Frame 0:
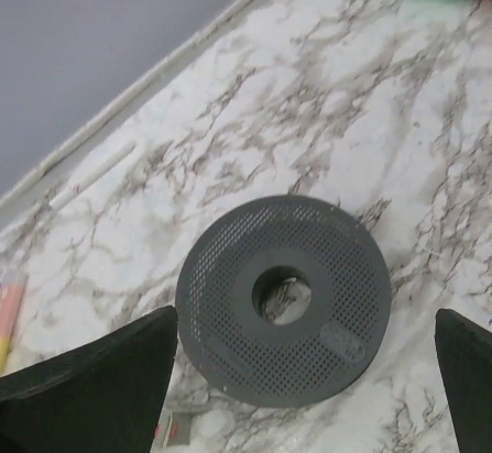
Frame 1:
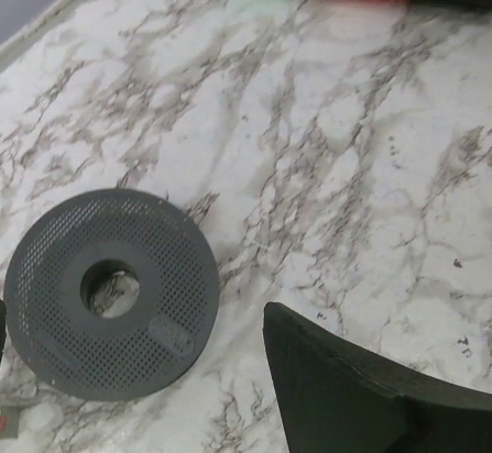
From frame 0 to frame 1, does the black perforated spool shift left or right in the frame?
left
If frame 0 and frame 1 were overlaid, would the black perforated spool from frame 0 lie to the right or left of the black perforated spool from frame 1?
right
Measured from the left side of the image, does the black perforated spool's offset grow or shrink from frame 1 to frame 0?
grow
